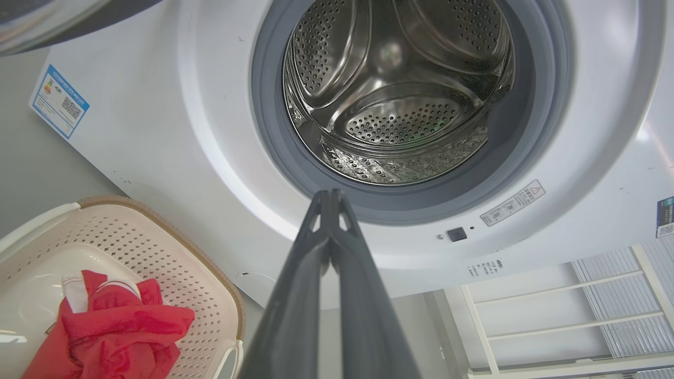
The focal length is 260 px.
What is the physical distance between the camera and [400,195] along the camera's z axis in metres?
0.423

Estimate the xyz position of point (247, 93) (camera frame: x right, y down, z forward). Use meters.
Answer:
(-0.109, -0.111, 0.323)

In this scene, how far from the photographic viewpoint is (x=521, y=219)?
34.9 centimetres

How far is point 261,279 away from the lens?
1.719 feet

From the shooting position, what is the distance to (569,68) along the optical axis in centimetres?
24.4

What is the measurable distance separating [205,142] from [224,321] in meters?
0.292

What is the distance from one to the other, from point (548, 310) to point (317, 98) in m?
1.935

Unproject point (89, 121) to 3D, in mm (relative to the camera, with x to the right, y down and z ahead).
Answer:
(-359, -91, 371)

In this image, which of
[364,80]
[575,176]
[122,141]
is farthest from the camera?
[364,80]

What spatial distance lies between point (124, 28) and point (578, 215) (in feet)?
1.888

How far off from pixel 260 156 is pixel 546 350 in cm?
213.6

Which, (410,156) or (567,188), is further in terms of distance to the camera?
(410,156)

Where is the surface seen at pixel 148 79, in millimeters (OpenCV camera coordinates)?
(-227, -127, 312)

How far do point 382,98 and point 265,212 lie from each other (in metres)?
0.443

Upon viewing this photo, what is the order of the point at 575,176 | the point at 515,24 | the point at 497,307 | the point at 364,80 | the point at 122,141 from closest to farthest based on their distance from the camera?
the point at 515,24 < the point at 575,176 < the point at 122,141 < the point at 364,80 < the point at 497,307

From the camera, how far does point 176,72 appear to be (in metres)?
0.301

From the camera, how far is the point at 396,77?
64.5 centimetres

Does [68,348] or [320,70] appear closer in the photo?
[68,348]

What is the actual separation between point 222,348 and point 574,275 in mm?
2034

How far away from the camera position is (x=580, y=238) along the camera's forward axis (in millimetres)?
329

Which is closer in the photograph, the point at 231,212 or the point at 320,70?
the point at 231,212

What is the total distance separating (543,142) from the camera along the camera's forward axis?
28.7 centimetres

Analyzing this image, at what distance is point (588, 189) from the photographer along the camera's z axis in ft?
0.957
